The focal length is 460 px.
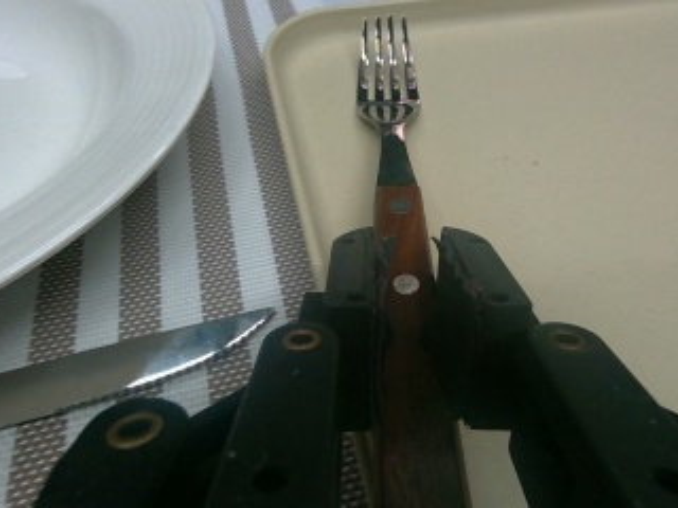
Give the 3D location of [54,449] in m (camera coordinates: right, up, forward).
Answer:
(-0.068, -0.047, 0.114)

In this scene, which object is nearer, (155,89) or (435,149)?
(155,89)

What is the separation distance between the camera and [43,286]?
13.9 centimetres

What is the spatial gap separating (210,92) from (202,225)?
7.0cm

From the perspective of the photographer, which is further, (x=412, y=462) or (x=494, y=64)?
(x=494, y=64)

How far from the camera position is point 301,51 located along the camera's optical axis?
0.200 m

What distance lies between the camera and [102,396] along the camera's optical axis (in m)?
0.118

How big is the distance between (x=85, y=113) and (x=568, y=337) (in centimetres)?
17.8

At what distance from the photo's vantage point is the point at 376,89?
0.599ft

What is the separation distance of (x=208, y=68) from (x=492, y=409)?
12.3 centimetres

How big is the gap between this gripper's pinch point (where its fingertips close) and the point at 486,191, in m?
0.063

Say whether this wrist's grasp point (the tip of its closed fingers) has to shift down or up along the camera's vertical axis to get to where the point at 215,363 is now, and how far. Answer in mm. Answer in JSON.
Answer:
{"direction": "down", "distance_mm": 21}

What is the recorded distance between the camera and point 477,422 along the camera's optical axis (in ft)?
0.259

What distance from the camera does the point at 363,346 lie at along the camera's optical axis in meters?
0.079

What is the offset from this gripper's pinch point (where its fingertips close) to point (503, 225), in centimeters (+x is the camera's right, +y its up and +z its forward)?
(3.8, 1.7, 3.5)

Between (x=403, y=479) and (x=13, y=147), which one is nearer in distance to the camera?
(x=403, y=479)

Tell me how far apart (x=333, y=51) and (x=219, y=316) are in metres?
0.132

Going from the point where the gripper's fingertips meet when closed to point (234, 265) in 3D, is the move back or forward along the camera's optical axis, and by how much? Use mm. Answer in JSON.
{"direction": "forward", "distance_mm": 30}

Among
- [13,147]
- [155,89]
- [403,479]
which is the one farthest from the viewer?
[13,147]

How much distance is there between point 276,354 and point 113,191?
0.232 ft

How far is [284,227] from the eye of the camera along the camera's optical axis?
15.1 centimetres

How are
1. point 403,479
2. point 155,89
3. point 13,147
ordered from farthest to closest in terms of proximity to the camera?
1. point 13,147
2. point 155,89
3. point 403,479

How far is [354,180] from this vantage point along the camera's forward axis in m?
0.160

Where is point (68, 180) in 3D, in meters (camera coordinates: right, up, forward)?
(-0.072, 0.020, 0.127)

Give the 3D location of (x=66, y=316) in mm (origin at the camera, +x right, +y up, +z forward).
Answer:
(-76, -18, 133)

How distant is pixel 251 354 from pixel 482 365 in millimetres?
69

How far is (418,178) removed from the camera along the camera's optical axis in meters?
0.160
